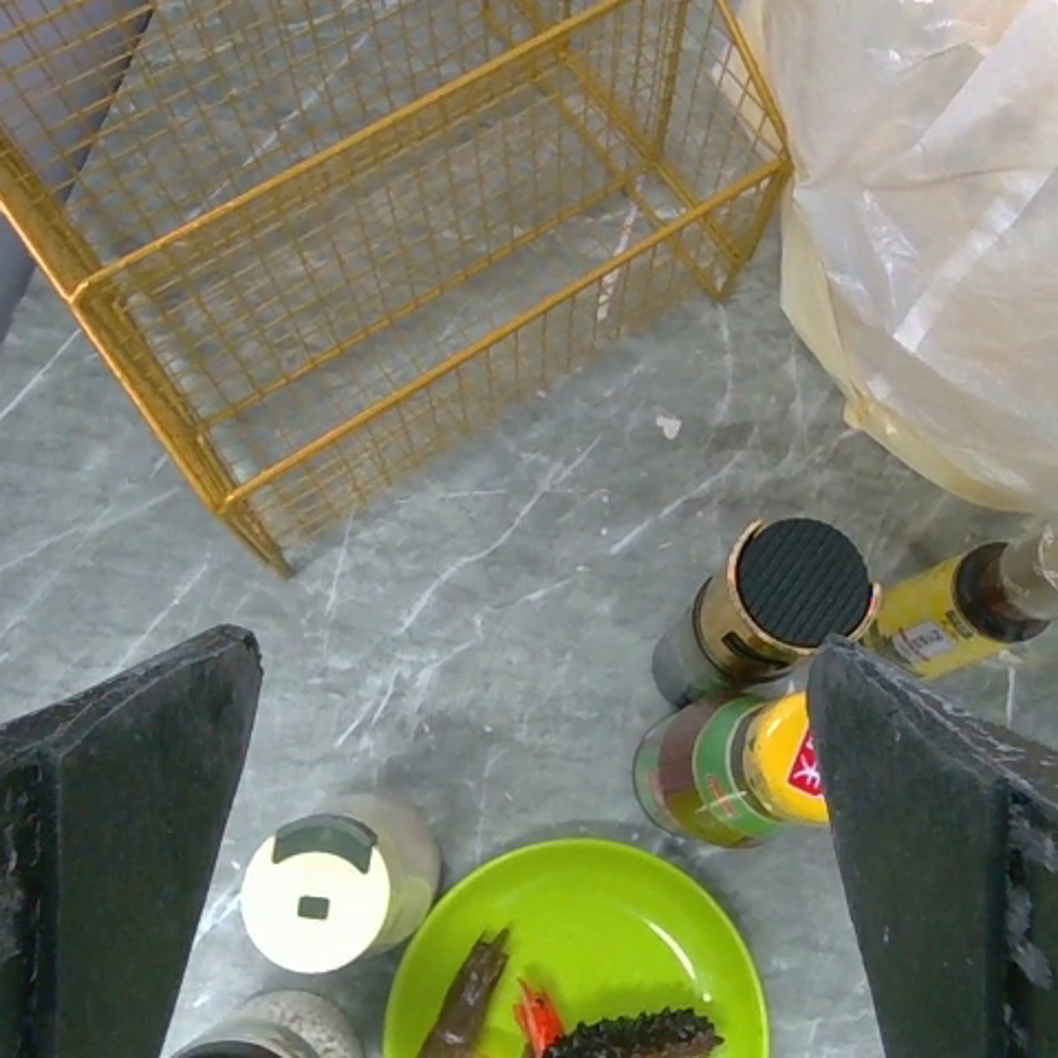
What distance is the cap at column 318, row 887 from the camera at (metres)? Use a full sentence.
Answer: The camera is separated from the cap at column 318, row 887 by 0.299 metres.
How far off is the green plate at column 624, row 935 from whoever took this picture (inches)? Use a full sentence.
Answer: From where the picture was taken, the green plate at column 624, row 935 is about 15.5 inches away.
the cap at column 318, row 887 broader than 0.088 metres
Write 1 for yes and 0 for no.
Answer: 0
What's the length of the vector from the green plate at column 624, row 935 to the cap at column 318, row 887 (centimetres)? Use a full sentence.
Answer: A string stretched from the green plate at column 624, row 935 to the cap at column 318, row 887 would measure 15.1 centimetres.
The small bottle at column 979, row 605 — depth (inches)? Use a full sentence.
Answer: Relative to the camera, the small bottle at column 979, row 605 sits at a depth of 13.1 inches.
